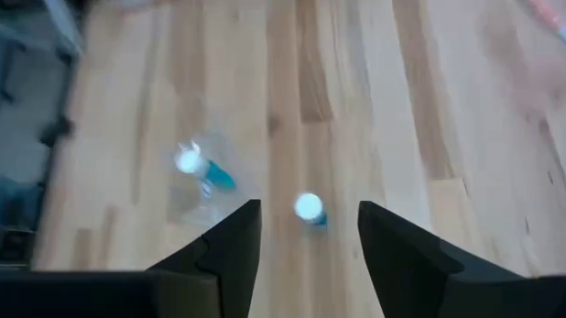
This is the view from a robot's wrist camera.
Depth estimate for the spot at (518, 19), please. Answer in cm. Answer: ~34.8cm.
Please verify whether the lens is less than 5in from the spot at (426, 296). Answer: Yes.
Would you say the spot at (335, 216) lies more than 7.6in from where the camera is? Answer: Yes.
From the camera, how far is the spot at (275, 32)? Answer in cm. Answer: ~41.3cm.
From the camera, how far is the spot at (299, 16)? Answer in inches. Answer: ~16.3in.
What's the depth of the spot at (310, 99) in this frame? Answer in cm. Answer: ~37.2cm.
